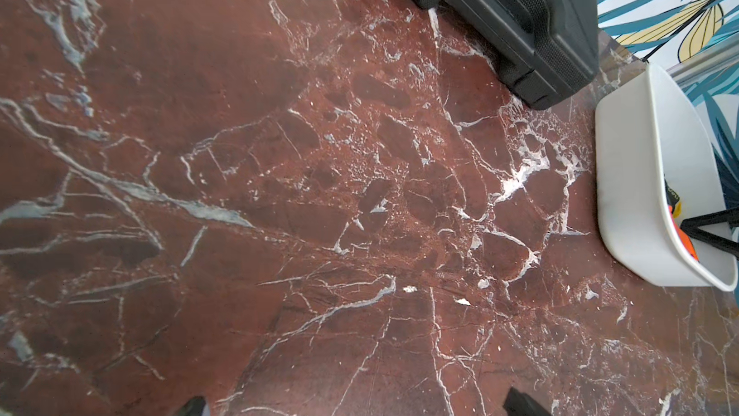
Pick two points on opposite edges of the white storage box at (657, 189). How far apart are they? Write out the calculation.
Actual size ≈ 22.8 cm
Opposite edges: (637, 77), (675, 286)
Apparent size = √((675 - 637)² + (286 - 77)²) = 212 px
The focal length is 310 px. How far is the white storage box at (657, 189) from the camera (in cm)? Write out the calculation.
Depth = focal length × actual size / apparent size = 310 × 22.8 / 212 = 33.3 cm
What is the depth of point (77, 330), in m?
0.126
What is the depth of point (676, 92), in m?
0.393
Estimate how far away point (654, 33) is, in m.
0.547
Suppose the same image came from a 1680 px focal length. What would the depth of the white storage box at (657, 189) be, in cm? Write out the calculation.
Depth = focal length × actual size / apparent size = 1680 × 22.8 / 212 = 180.7 cm
